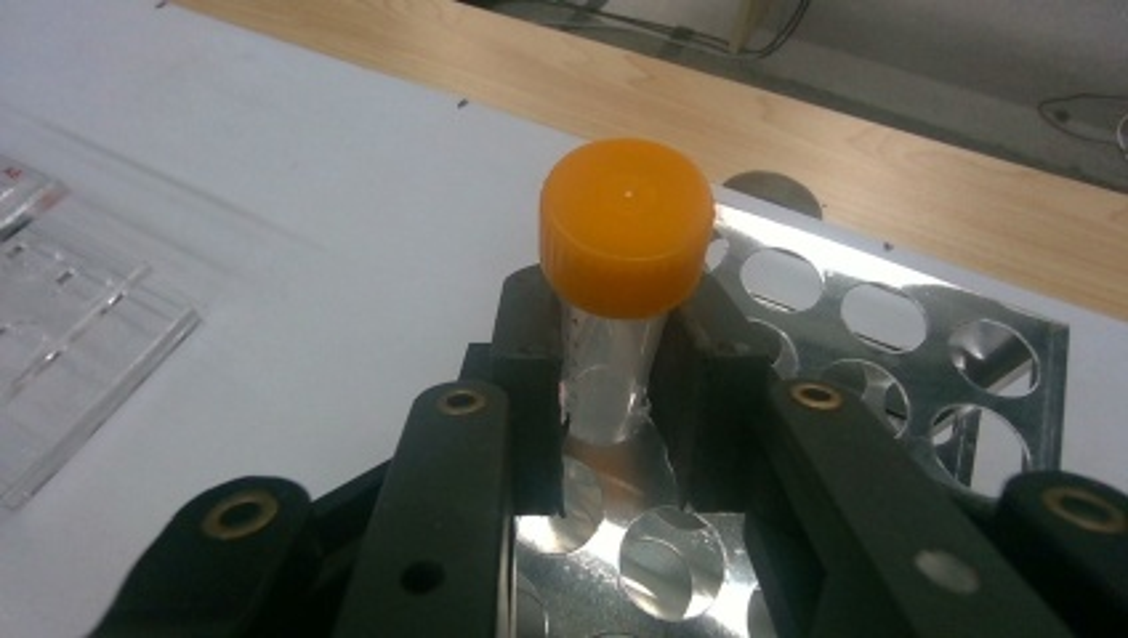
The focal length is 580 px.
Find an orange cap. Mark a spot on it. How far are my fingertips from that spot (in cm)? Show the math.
Where the fingertips would meet: at (609, 352), depth ≈ 11.2 cm
Orange cap: at (629, 211), depth ≈ 6.0 cm
Ahead = object depth - fingertip depth = 6.0 - 11.2 = -5.2 cm
Right of the fingertips ≈ -0.2 cm
Down from the fingertips ≈ -1.8 cm
Distance = √(ahead² + right² + down²) = √((-5.2)² + (-0.2)² + (-1.8)²) = 5.5 cm
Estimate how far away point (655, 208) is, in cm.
6.0
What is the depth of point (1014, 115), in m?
1.344
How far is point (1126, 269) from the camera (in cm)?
25.6
